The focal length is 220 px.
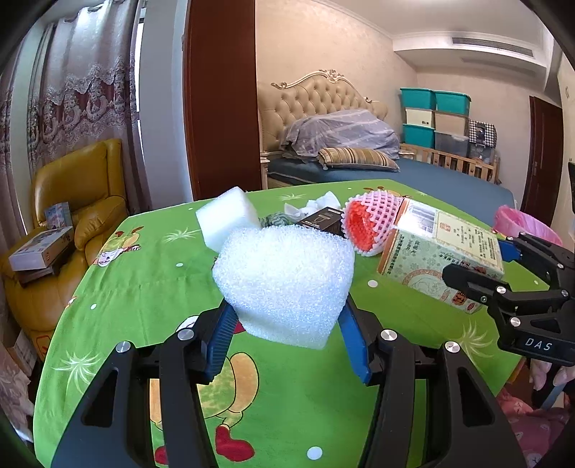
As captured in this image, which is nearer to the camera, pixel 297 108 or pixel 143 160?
pixel 143 160

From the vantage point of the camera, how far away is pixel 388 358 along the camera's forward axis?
6.1cm

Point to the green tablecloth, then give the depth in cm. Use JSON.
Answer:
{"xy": [144, 281], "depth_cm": 24.7}

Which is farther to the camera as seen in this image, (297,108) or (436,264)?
(297,108)

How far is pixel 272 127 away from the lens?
188.2cm

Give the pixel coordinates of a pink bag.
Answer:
[525,225]

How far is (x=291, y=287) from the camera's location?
78mm

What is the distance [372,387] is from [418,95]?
3.856m

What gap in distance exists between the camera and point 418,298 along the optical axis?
0.682ft

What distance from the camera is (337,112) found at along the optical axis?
1.862m

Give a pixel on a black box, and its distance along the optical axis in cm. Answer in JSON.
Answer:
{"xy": [322, 220], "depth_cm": 29.0}

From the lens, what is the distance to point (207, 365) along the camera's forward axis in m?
0.061

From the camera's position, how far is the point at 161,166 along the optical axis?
126.1 centimetres

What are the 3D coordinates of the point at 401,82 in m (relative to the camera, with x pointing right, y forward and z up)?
(1.941, 2.766, 2.689)

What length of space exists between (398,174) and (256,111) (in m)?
1.055

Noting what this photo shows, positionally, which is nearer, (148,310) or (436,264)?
(436,264)

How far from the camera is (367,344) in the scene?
0.226ft

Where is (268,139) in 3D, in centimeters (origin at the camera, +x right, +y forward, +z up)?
(-20.0, 193.9, 92.9)

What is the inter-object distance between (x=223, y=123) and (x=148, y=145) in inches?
34.08

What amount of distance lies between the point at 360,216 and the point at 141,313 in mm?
283
